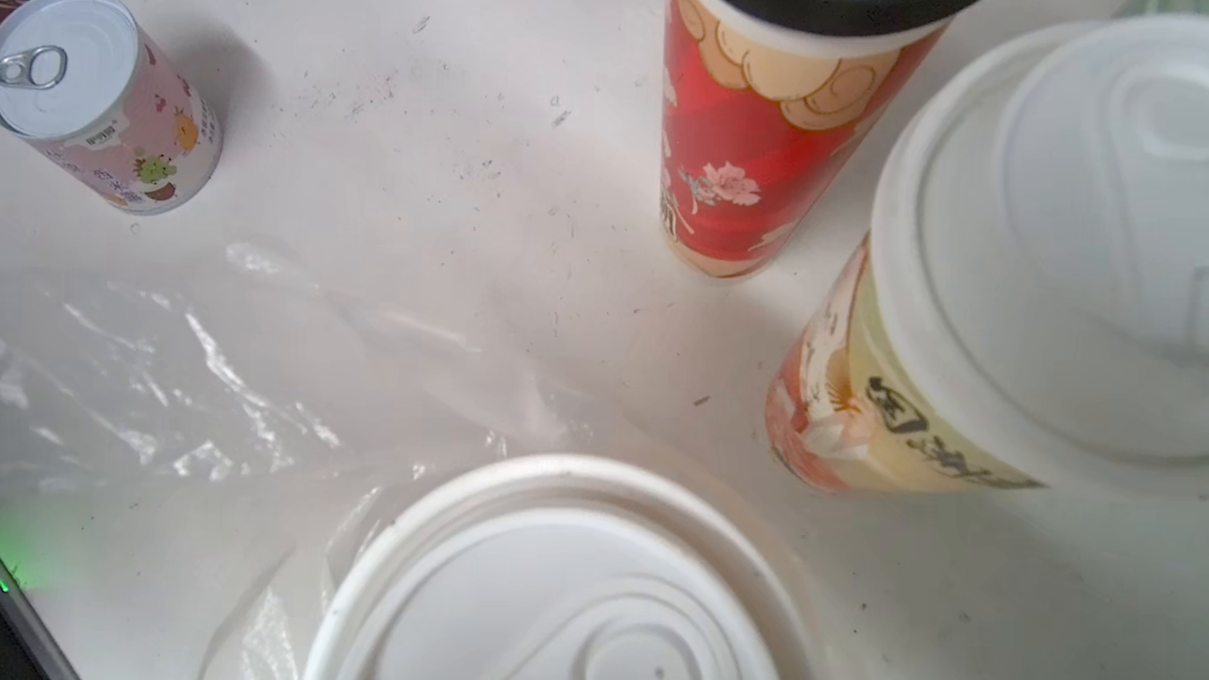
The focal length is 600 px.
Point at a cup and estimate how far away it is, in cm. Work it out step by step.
Pixel: (1129, 295)
Edge pixels: (1094, 489), (1099, 23)
Span in the image = sqrt((1099 - 1094)**2 + (489 - 23)**2) = 466 px
Physical span ~ 7.7 cm
Depth = focal length * physical span / span in the image = 600 * 7.7 / 466 = 9.9 cm
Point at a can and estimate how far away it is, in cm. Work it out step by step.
Pixel: (85, 87)
Edge pixels: (58, 165), (150, 37)
Span in the image = sqrt((150 - 58)**2 + (165 - 37)**2) = 158 px
Physical span ~ 6.9 cm
Depth = focal length * physical span / span in the image = 600 * 6.9 / 158 = 26.2 cm
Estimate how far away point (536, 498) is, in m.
0.093
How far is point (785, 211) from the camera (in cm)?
22.3
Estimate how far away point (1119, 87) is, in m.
0.105
